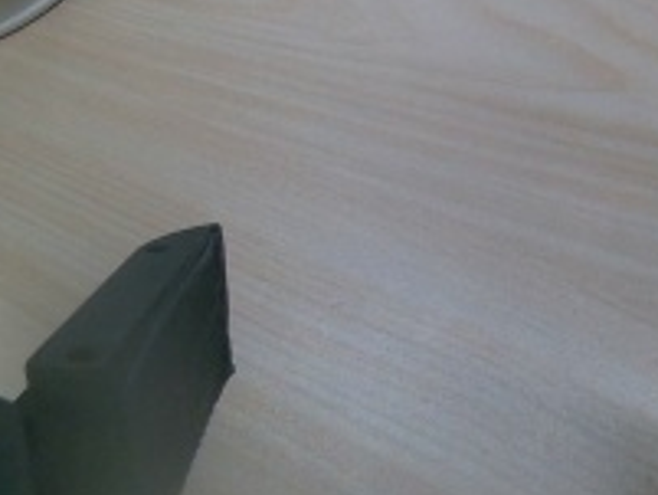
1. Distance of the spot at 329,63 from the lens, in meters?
0.187 meters.
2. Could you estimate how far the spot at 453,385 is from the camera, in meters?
0.136 meters.
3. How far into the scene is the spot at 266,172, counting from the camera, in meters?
0.173 meters.
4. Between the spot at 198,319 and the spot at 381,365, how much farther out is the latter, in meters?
0.050 meters.
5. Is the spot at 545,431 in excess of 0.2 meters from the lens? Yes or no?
No.
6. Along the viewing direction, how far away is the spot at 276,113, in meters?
0.182 meters.
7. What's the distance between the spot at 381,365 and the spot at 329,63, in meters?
0.086 meters.
